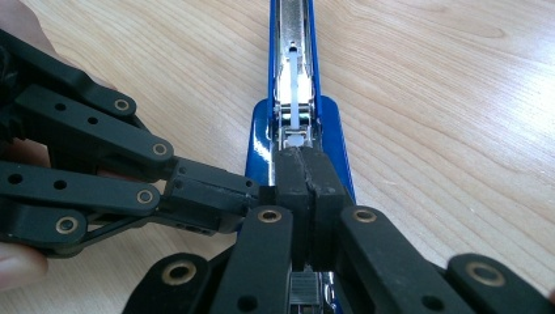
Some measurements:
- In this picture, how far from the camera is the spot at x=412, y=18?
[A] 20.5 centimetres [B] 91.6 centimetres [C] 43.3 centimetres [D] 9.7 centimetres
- A
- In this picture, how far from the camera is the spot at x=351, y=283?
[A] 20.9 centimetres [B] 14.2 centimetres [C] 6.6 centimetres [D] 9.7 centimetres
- C
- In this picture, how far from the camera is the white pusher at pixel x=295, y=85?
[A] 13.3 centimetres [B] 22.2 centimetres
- A
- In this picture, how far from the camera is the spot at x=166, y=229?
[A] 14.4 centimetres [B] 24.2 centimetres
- A
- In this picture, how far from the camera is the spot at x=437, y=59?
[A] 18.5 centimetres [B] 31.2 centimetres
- A
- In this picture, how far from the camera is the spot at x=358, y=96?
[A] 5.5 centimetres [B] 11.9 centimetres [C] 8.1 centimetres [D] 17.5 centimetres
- D
